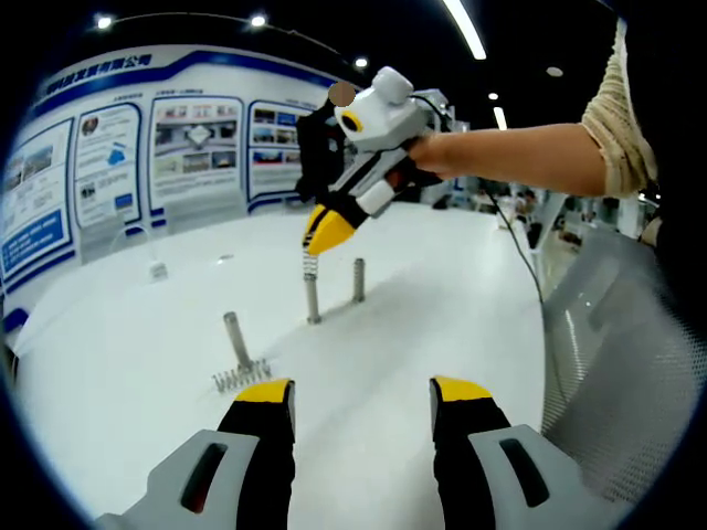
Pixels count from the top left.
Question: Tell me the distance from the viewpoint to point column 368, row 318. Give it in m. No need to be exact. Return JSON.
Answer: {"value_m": 0.28}

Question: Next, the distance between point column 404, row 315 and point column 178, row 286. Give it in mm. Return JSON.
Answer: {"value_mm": 386}

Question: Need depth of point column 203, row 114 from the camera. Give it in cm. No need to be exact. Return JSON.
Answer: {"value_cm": 142}

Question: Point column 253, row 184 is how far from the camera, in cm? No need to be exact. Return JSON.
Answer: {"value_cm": 213}

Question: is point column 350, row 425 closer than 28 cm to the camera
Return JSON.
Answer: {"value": true}

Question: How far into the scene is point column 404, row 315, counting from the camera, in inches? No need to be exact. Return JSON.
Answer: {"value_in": 11}

